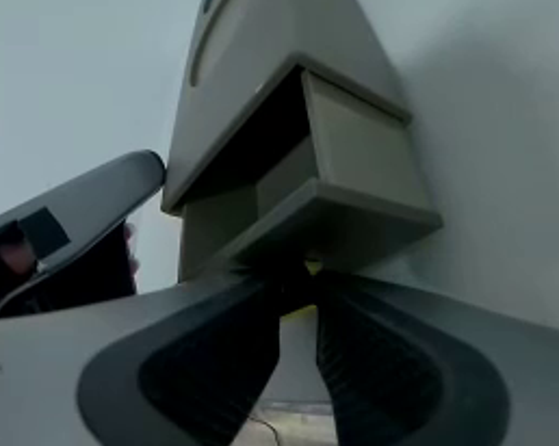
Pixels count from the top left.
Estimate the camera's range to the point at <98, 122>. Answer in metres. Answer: about 0.853 m
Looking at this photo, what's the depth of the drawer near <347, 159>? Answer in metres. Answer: about 0.100 m
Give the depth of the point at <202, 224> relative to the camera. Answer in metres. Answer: about 0.167 m
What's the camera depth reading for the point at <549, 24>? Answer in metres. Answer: about 0.073 m
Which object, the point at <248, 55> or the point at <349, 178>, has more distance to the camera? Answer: the point at <248, 55>
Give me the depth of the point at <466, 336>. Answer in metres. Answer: about 0.070 m
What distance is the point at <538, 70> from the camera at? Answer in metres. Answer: about 0.078 m
